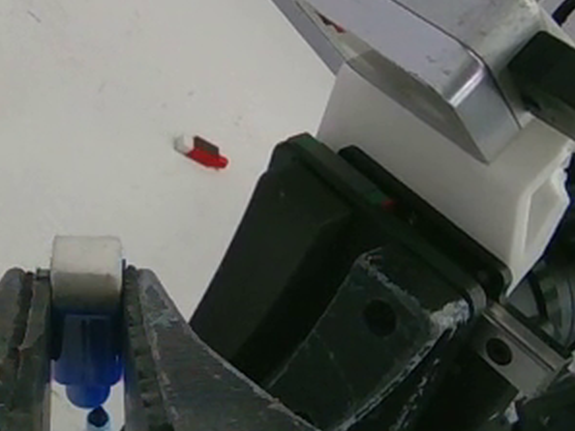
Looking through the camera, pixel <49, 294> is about 12.4 cm away.
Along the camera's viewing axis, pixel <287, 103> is 73.7 cm out.
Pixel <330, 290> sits 20.2 cm from the camera.
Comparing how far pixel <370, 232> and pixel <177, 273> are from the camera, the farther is pixel <177, 273>.
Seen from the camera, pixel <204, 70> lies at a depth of 67.1 cm.
